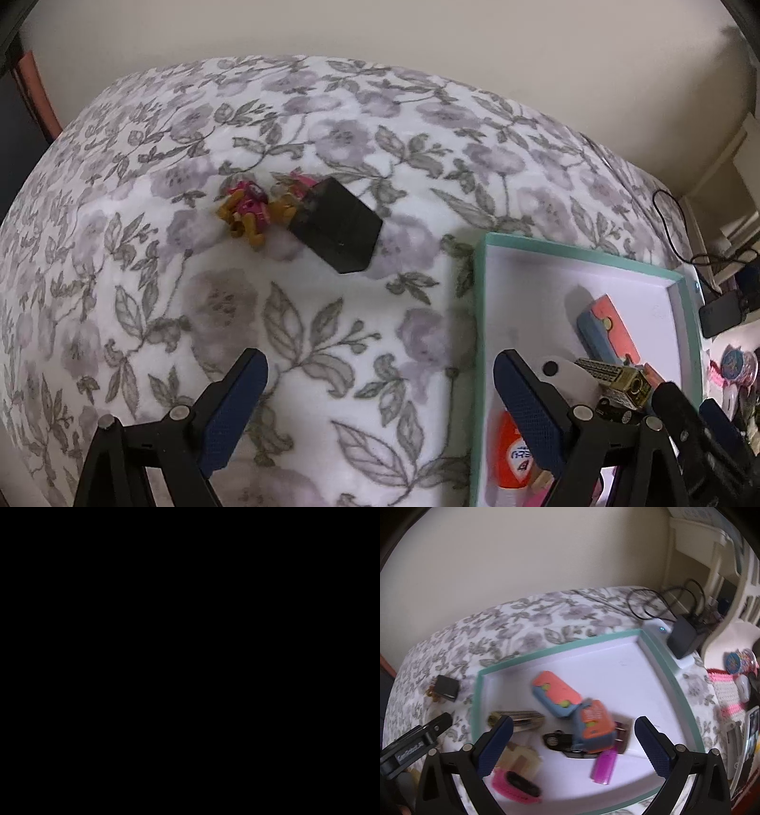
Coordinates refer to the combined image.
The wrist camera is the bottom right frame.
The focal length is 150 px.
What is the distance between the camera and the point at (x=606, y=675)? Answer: about 21 cm
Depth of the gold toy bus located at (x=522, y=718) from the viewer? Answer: about 15 cm
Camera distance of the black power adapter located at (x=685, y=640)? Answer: about 15 cm
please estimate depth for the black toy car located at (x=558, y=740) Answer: about 14 cm
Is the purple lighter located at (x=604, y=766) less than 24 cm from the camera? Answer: yes
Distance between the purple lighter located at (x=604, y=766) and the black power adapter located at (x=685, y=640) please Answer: about 19 cm
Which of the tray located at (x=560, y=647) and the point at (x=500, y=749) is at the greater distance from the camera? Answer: the tray located at (x=560, y=647)
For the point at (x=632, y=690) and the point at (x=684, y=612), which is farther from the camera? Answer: the point at (x=684, y=612)
